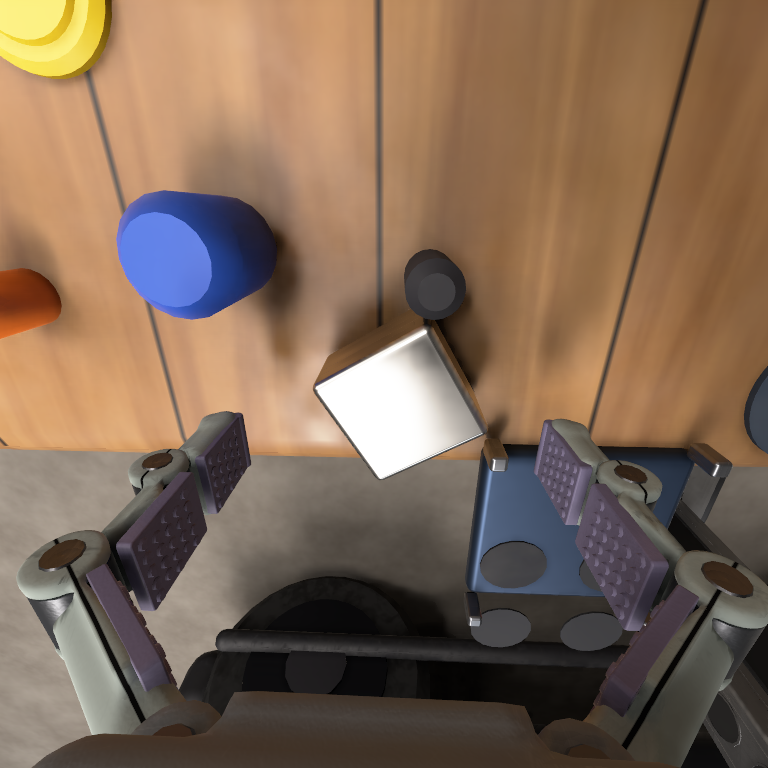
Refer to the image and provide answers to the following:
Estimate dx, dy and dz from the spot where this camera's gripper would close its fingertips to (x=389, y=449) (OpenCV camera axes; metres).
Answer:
(0.000, 0.005, 0.008)

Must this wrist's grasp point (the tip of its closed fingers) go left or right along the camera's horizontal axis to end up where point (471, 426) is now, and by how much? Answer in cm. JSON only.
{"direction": "right", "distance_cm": 3.0}

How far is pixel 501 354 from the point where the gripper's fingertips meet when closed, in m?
0.065

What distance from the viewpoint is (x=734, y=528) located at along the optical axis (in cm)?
128.2

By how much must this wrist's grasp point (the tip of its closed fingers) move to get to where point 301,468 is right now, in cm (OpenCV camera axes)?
(-27.7, 26.0, 111.1)

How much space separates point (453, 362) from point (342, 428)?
48mm

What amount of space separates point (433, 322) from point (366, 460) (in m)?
0.060

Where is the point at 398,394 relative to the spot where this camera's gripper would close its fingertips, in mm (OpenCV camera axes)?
(3, -17, -3)

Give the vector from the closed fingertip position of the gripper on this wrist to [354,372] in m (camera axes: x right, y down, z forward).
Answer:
(-0.013, -0.025, -0.005)

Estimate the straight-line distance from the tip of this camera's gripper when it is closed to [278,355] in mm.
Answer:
68

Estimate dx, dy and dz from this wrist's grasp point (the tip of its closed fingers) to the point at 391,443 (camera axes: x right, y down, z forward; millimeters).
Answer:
(0, 2, 6)

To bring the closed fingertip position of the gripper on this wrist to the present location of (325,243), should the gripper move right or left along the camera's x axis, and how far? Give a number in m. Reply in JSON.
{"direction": "left", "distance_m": 0.026}

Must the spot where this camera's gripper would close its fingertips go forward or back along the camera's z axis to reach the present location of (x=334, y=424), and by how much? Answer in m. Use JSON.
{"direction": "forward", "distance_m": 0.045}

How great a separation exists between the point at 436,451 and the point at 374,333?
0.053 m

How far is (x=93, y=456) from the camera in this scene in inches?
49.76

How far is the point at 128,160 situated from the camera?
0.139 metres

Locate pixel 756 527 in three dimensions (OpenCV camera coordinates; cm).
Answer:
(126.5, 48.7, 127.6)

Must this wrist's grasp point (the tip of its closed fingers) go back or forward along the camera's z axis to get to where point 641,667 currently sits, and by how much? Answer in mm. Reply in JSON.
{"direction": "back", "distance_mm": 79}

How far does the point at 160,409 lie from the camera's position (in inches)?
7.23

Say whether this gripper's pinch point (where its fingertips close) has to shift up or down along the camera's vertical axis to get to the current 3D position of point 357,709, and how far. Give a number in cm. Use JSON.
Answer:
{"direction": "down", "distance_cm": 1.9}
